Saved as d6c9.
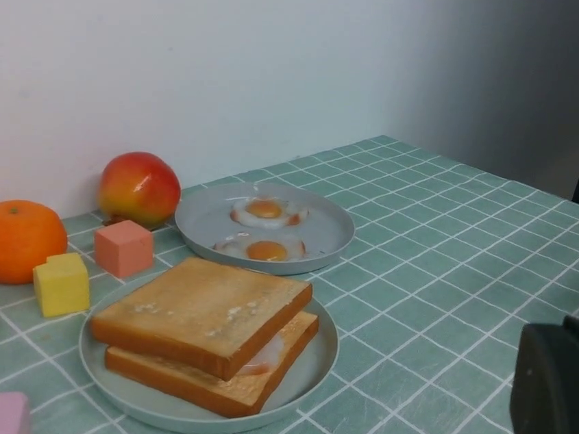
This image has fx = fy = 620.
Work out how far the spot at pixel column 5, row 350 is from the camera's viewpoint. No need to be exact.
447 mm
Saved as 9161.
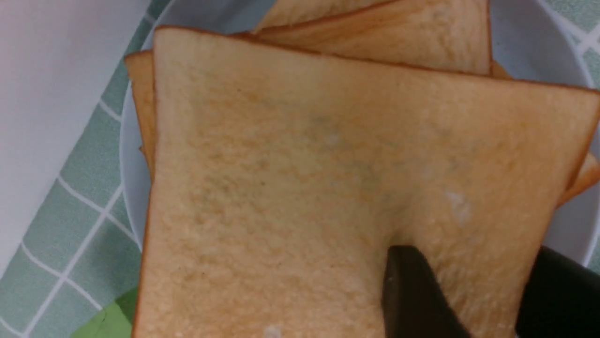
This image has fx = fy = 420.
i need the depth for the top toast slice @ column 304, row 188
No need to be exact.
98 mm
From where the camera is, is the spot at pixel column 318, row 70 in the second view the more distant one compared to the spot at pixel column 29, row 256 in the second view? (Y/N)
N
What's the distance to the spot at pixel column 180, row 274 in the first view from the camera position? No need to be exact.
493 mm
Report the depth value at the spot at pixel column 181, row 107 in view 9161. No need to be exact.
96 mm
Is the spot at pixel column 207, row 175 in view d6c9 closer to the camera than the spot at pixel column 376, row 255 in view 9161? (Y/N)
N
